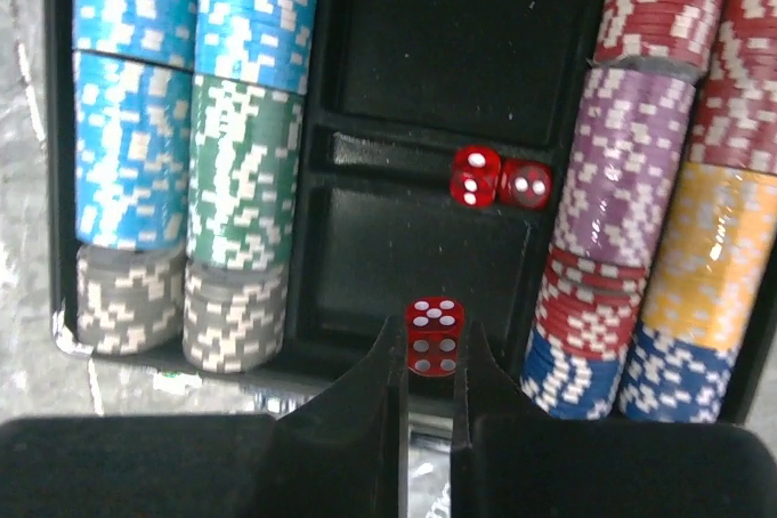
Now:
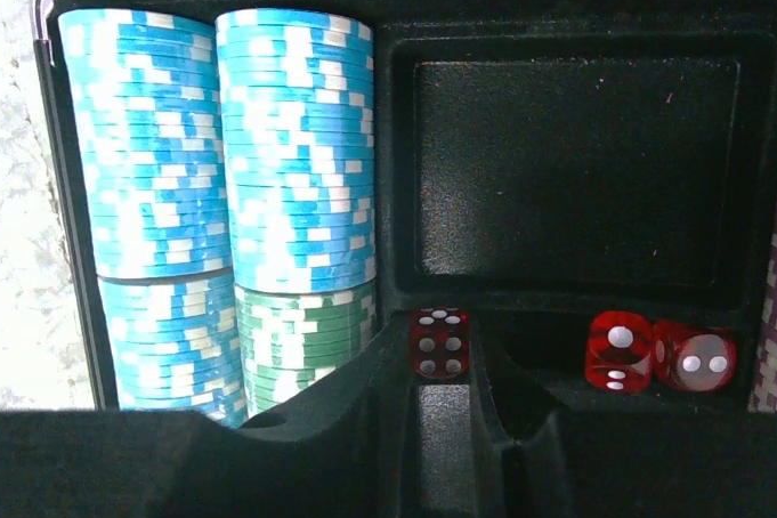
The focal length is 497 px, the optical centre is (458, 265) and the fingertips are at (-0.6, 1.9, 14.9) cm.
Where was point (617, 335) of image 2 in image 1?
[474, 159]
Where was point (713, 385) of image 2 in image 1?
[536, 203]
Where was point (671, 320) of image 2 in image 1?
[512, 155]
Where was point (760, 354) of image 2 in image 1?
[564, 181]
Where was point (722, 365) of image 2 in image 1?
[541, 189]
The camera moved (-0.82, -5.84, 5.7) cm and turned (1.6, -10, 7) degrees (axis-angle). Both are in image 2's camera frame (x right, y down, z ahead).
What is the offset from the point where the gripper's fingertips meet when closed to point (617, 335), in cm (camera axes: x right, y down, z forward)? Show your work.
Match in image 1: (474, 159)
Lens distortion: small
With the camera's turn undone = (474, 159) rotated by (-1.6, 10, -7) degrees = (549, 165)
Parallax in y = 165 - 335 = -170 px
Pixels from centre = 165 - 265 = -100 px
Depth = (focal length * move down - pixels from centre * move ahead) / parallax = (497 * (-5.84) - (-100) * 5.7) / (-170) = (-2902.48 - (-570)) / (-170) = -2332.48 / (-170) = 13.7 cm
Right of the camera = (x - centre x) * depth / focal length = (617 - 458) * 13.7 / 497 = 4.4 cm
Down from the camera = (y - centre y) * depth / focal length = (335 - 265) * 13.7 / 497 = 1.9 cm
Offset = (right, down, depth) - fingertips = (4.4, 1.9, 13.7) - (-0.6, 1.9, 14.9) = (5.0, 0.0, -1.2) cm
Between the fingers? maybe
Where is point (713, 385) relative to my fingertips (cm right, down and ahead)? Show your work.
Match in image 1: (536, 203)
Lens distortion: small
With the camera's turn undone = (536, 203) rotated by (-1.6, 10, -7) degrees = (620, 200)
Parallax in y = 200 - 385 = -185 px
Pixels from centre = 200 - 265 = -65 px
Depth = (focal length * move down - pixels from centre * move ahead) / parallax = (497 * (-5.84) - (-65) * 5.7) / (-185) = (-2902.48 - (-370.5)) / (-185) = -2531.98 / (-185) = 13.7 cm
Right of the camera = (x - centre x) * depth / focal length = (713 - 458) * 13.7 / 497 = 7.0 cm
Down from the camera = (y - centre y) * depth / focal length = (385 - 265) * 13.7 / 497 = 3.3 cm
Offset = (right, down, depth) - fingertips = (7.0, 3.3, 13.7) - (-0.6, 1.9, 14.9) = (7.6, 1.4, -1.2) cm
Between the fingers? no
